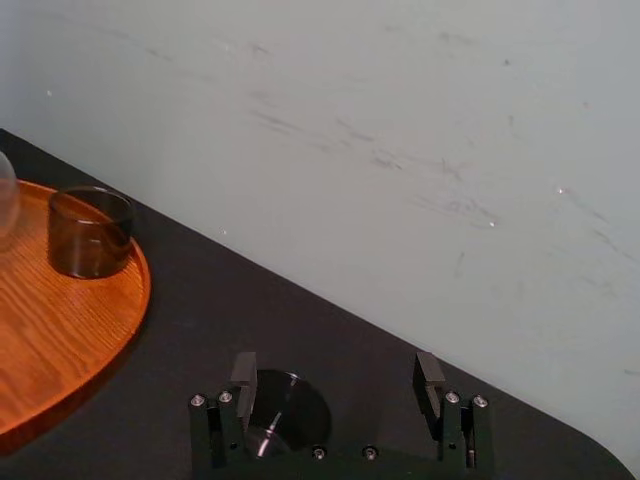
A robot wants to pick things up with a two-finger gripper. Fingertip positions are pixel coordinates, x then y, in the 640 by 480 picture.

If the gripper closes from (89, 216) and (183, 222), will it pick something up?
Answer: No

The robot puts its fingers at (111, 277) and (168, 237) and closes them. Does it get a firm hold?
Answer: No

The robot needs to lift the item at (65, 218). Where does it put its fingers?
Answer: [[31, 226], [143, 235]]

